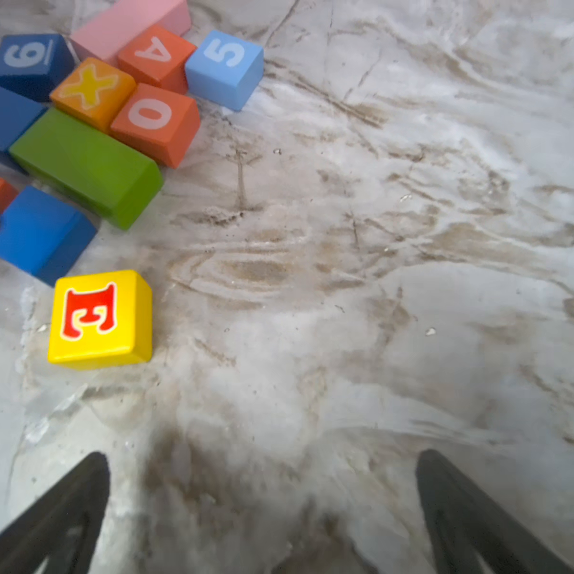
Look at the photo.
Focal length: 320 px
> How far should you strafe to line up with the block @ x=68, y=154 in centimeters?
The lateral offset of the block @ x=68, y=154 from the gripper fingertips is 8.6 cm left.
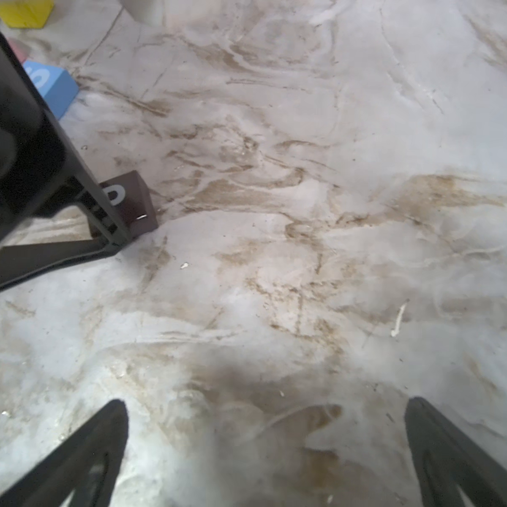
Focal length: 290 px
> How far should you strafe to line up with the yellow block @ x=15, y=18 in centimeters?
The lateral offset of the yellow block @ x=15, y=18 from the gripper fingertips is 19.3 cm left.
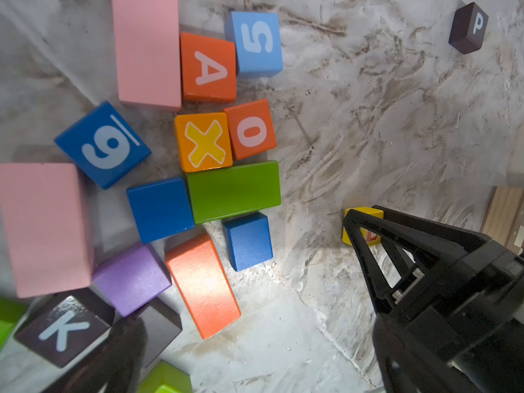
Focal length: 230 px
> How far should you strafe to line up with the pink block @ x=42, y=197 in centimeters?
The lateral offset of the pink block @ x=42, y=197 from the gripper fingertips is 9.9 cm left.
